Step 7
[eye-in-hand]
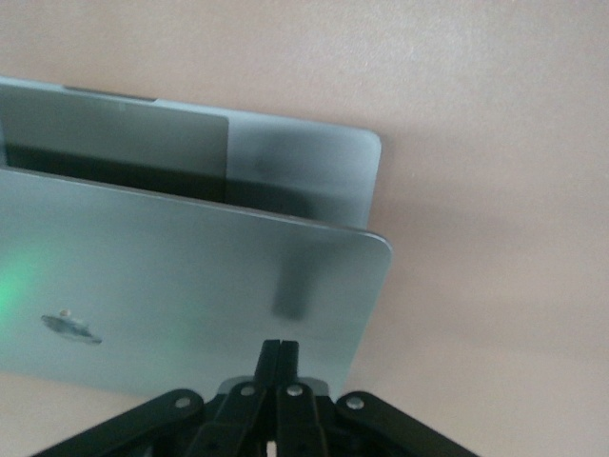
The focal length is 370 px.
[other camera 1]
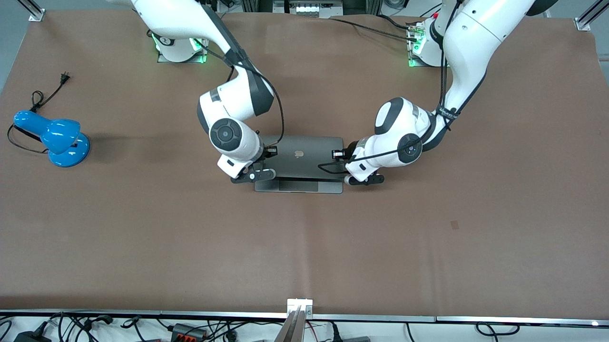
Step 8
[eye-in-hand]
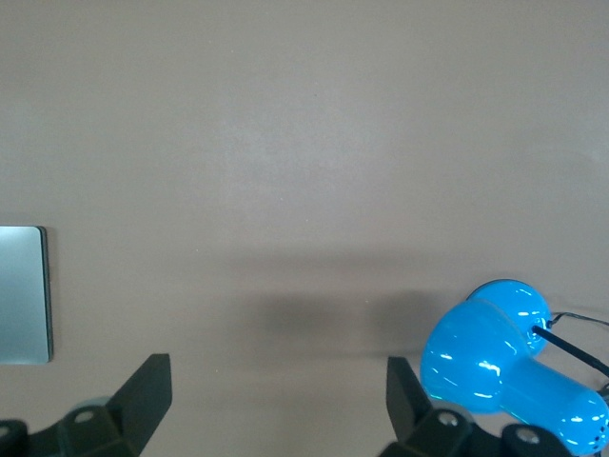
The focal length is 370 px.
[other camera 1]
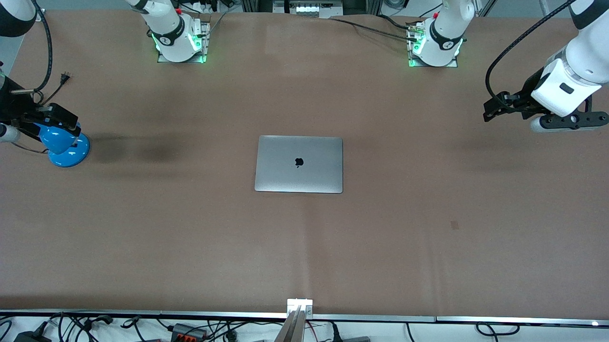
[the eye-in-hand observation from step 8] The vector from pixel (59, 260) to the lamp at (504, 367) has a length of sixty centimetres.
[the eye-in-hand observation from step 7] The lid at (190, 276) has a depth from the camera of sixteen centimetres.
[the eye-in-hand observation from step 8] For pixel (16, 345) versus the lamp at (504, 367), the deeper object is pixel (16, 345).
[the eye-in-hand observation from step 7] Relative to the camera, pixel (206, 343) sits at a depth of eighteen centimetres.
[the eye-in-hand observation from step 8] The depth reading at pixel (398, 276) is fifty-six centimetres.
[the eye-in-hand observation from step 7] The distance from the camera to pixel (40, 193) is fifteen centimetres.
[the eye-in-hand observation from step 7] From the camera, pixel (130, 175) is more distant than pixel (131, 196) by seven centimetres.
